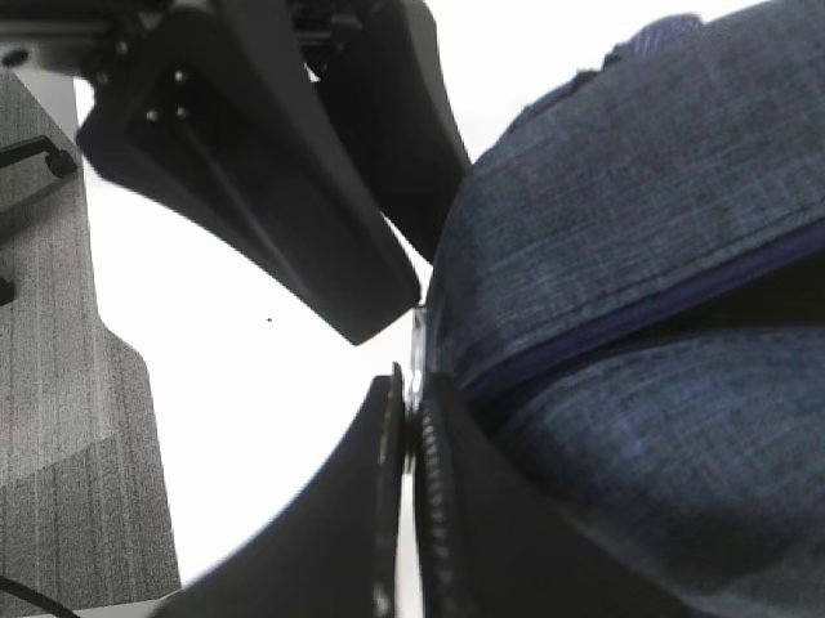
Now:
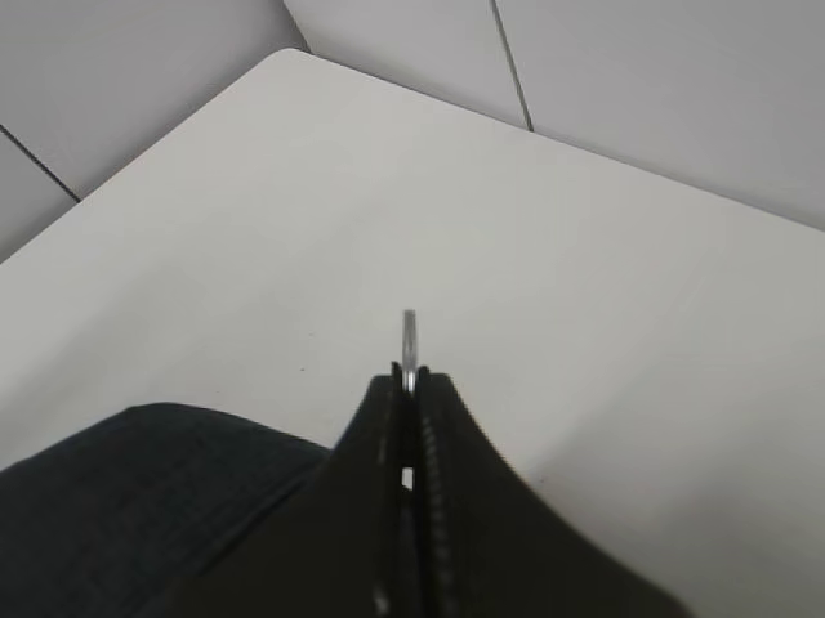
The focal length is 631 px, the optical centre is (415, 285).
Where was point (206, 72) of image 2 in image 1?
out of view
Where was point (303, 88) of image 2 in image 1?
out of view
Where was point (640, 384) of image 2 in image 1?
out of view
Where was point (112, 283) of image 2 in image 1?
out of view
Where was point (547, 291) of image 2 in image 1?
out of view
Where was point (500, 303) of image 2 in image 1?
out of view
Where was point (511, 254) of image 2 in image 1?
out of view
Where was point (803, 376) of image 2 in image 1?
out of view
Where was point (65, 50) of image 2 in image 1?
out of view
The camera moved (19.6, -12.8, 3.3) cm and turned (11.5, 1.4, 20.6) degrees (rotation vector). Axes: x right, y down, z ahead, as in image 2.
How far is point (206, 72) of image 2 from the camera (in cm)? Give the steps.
Same point in image 1: out of view, so can't triangulate
Depth ≈ 73.1 cm
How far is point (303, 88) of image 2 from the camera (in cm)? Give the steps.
Same point in image 1: out of view, so can't triangulate
Depth ≈ 68.3 cm
